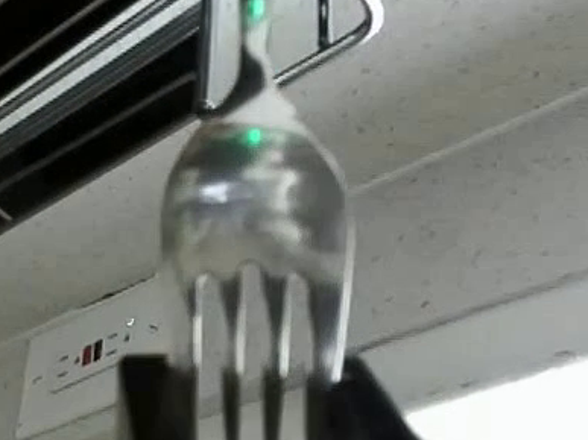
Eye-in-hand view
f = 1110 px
Which object, the silver fork near (x=262, y=202) or the spot at (x=424, y=90), has more distance to the camera?
(1) the silver fork near (x=262, y=202)
(2) the spot at (x=424, y=90)
(2)
Camera-to-spot at (x=341, y=146) range?
(1) 103.2 cm
(2) 60.9 cm
(2)
Is the distance from the camera to the spot at (x=2, y=269) smaller than the distance from the camera to the spot at (x=309, y=87)?
(1) Yes
(2) No
(2)
what is distance of the spot at (x=546, y=34) to the camera
(1) 27.6 cm
(2) 13.7 cm
(3) 55.9 cm
(4) 6.7 cm
(3)
Estimate depth: the spot at (x=373, y=246).
(1) 28.0 cm
(2) 6.1 cm
(3) 13.1 cm
(4) 60.0 cm
(4)
Find the distance between the spot at (x=509, y=119) and the camera.
(1) 85.3 cm
(2) 59.5 cm
(2)
What's the distance between the silver fork near (x=262, y=202) and the spot at (x=341, y=146)?
(1) 45.4 cm
(2) 201.6 cm
(3) 122.6 cm
(4) 74.6 cm
(1)
